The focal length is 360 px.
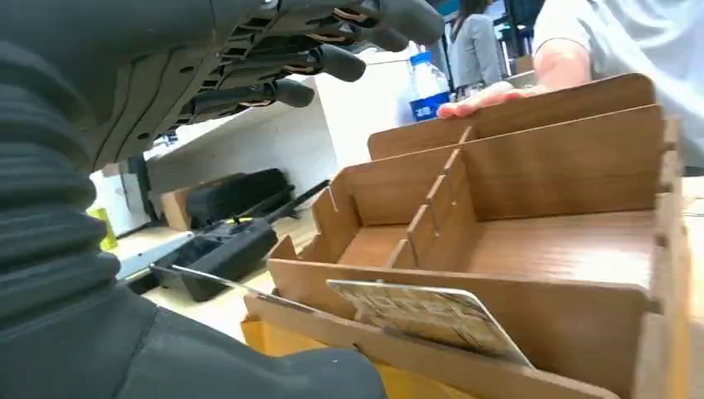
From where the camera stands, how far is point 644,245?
6.44 inches

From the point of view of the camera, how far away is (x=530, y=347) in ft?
0.417

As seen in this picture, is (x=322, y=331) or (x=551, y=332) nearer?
(x=551, y=332)

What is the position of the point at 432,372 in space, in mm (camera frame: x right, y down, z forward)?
(28, 59, 124)

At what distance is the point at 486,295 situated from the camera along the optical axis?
0.131 metres

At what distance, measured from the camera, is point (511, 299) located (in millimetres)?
126

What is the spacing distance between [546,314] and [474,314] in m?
0.043

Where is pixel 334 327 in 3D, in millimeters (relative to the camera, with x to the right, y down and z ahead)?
(-7, 55, 159)

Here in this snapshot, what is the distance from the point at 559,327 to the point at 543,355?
0.046 feet

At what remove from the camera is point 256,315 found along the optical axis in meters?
0.216

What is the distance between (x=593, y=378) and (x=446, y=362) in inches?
1.92

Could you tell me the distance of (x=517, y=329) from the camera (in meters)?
0.128

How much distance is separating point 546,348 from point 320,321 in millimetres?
92

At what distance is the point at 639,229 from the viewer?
0.172 metres

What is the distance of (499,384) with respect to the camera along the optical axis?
10.6cm
